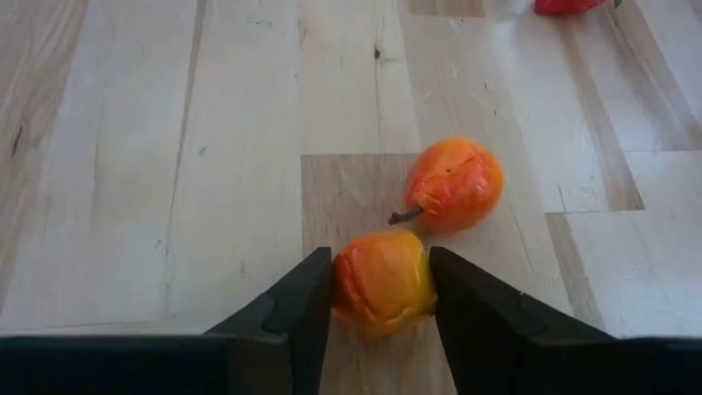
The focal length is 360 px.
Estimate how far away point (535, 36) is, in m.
0.168
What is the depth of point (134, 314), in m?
0.105
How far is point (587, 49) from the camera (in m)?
0.169
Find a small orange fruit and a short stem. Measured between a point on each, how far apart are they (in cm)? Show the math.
Small orange fruit: pixel (384, 290), depth ≈ 8.9 cm
Short stem: pixel (408, 214), depth ≈ 10.5 cm
Offset in the image plane ≈ 2.0 cm
Depth offset = 10.5 − 8.9 = 1.6 cm
Total distance = √(offset in the image plane² + depth offset²) = √(2.0² + 1.6²) = 2.6 cm
